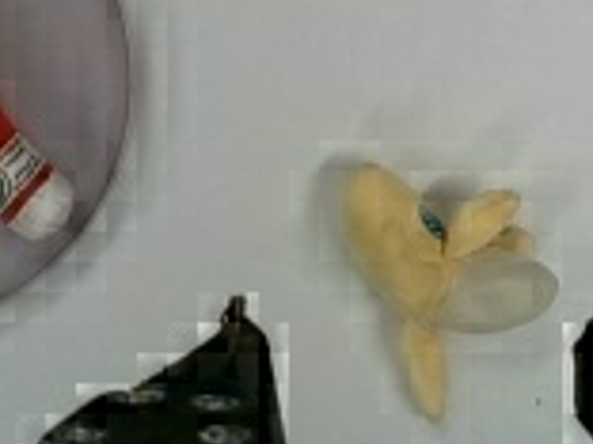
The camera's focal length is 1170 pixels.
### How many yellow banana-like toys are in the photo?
One

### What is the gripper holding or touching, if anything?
Nothing

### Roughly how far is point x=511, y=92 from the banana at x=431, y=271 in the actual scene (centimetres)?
Looks like 9.4 cm.

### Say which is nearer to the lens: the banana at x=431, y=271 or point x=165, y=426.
Point x=165, y=426, by the look of it.

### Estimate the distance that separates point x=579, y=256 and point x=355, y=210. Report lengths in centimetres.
Approximately 11.1 cm.

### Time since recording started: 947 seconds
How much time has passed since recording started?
947 seconds have passed since recording started.

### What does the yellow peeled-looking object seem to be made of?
Soft fabric, like a plush toy

